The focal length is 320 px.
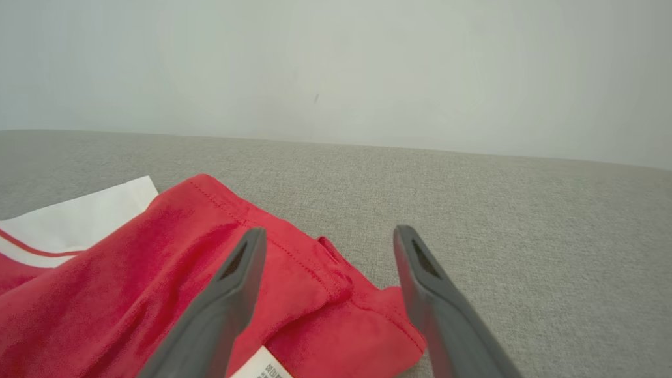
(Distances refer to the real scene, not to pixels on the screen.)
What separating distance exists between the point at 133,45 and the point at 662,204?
738mm

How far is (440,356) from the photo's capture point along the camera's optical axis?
0.229 feet

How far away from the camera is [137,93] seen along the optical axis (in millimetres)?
602

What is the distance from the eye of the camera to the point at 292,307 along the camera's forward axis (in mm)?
157

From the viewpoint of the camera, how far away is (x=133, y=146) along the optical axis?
0.386 metres

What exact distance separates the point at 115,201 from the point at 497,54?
19.56 inches

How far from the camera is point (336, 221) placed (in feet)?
0.815

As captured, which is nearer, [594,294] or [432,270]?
[432,270]

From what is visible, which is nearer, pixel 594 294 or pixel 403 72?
pixel 594 294

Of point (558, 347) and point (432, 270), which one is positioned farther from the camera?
point (558, 347)

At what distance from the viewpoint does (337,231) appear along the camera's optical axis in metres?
0.239

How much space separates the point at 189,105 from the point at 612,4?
647 millimetres

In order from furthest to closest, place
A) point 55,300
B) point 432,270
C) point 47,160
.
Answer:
point 47,160 → point 55,300 → point 432,270

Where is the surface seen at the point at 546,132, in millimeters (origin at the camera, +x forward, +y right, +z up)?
(502, 330, 88)

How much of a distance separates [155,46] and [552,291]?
638mm

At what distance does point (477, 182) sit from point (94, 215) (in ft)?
1.045

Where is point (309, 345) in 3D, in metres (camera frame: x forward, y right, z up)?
(0.150, -0.013, -0.077)

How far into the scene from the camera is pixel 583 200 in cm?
27.4

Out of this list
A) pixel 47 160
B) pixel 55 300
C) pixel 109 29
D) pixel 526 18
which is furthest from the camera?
pixel 109 29

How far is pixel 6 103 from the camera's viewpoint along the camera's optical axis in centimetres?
67.1

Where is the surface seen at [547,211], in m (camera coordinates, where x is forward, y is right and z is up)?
(0.257, 0.175, -0.018)

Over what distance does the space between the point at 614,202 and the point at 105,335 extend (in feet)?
1.255

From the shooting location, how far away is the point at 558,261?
0.209 metres
